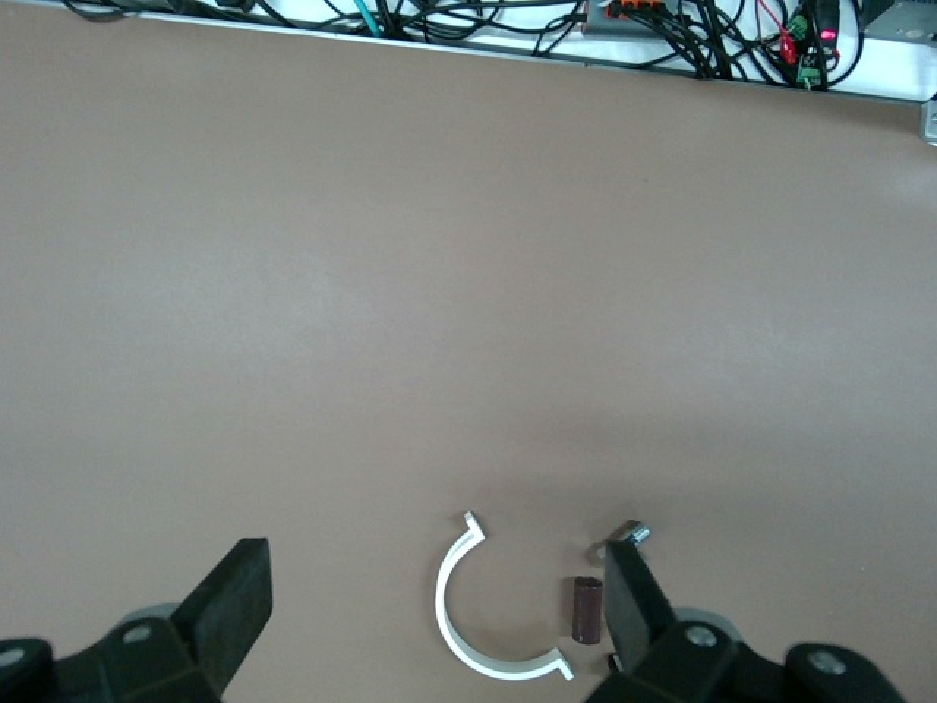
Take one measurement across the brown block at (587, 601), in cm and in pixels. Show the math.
True size: about 6.8 cm
Opposite edges: (587, 577), (587, 645)
Apparent size = 645 - 577 = 68 px
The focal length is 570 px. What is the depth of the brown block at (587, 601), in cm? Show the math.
Distance from the camera = focal length * true size / apparent size = 570 * 6.8 / 68 = 57.0 cm
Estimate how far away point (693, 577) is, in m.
0.611
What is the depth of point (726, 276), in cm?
61.4
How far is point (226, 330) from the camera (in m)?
0.593
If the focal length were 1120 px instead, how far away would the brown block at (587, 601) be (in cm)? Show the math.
Distance from the camera = focal length * true size / apparent size = 1120 * 6.8 / 68 = 112.0 cm
